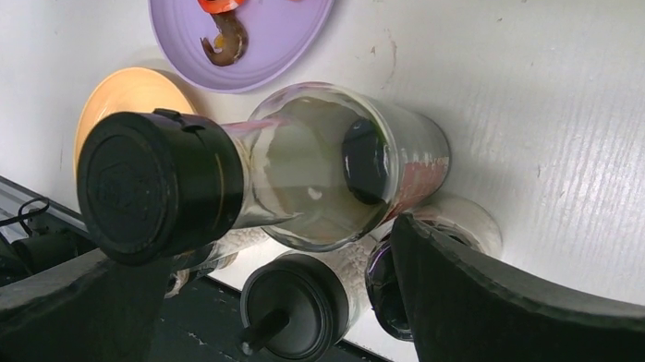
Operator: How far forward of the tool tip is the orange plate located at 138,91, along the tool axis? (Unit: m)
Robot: 0.247
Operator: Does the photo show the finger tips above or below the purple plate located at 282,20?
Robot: below
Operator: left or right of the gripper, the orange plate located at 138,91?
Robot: left
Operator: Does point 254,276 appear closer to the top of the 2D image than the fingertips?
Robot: no
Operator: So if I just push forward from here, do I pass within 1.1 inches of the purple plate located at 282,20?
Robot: no
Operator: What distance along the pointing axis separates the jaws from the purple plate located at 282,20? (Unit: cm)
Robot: 23.1
